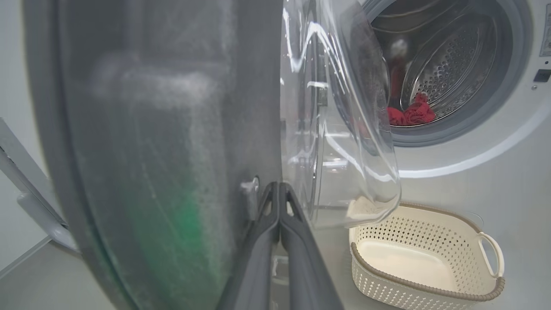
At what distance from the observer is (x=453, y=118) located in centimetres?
43.1

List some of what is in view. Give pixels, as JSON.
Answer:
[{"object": "glass bowl", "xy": [344, 151]}]

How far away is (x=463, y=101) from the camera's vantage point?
41.5 cm
